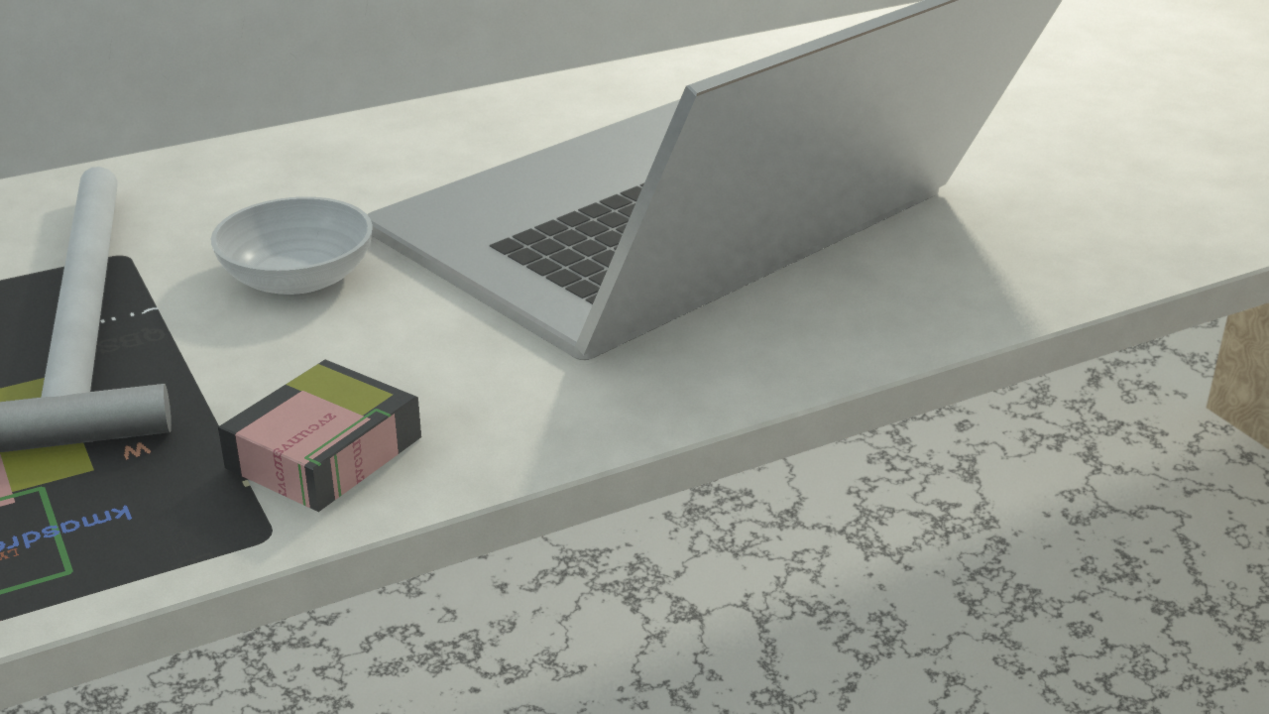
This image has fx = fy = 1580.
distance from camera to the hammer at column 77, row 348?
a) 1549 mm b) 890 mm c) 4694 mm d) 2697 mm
b) 890 mm
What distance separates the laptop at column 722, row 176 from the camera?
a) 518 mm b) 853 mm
b) 853 mm
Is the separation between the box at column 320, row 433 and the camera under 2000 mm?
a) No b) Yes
b) Yes
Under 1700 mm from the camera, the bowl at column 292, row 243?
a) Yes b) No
a) Yes
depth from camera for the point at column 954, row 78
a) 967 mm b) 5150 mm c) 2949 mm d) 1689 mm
a) 967 mm
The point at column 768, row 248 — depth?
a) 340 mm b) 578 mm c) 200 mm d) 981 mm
d) 981 mm
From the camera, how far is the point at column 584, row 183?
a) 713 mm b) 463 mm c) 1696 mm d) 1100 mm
d) 1100 mm
